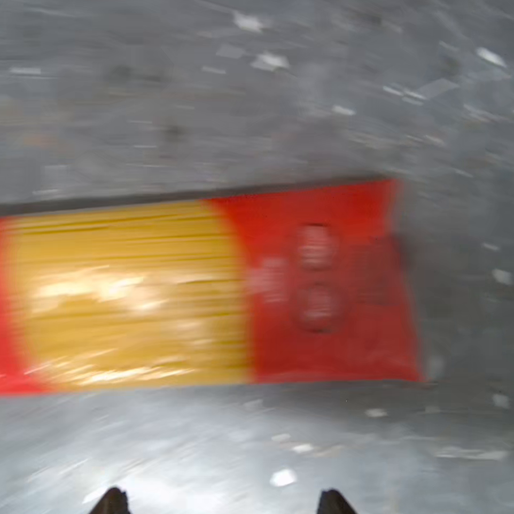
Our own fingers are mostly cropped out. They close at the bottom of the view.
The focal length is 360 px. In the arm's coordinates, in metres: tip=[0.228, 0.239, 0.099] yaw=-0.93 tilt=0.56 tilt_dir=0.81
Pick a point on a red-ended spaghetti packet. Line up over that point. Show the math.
Red-ended spaghetti packet: at (247, 287)
Spot straight below the gripper: (238, 419)
Error right in the image ~ 0.006 m
Error up in the image ~ 0.060 m
Image right, in the arm's axes = (cos(yaw), sin(yaw)) = (cos(-0.93), sin(-0.93)) = (0.598, -0.802)
Image up, in the arm's axes = (-sin(yaw), cos(yaw)) = (0.802, 0.598)
Move = error right * image right + error up * image up = 0.006 * (0.598, -0.802) + 0.060 * (0.802, 0.598) = (0.052, 0.031) m
New position = tip + move = (0.228, 0.239) + (0.052, 0.031) = (0.280, 0.270) m
Length of the move = sqrt(0.052**2 + 0.031**2) = 0.061 m
Lined up to begin with (within 0.02 m)? 0.061 >= 0.02, so no
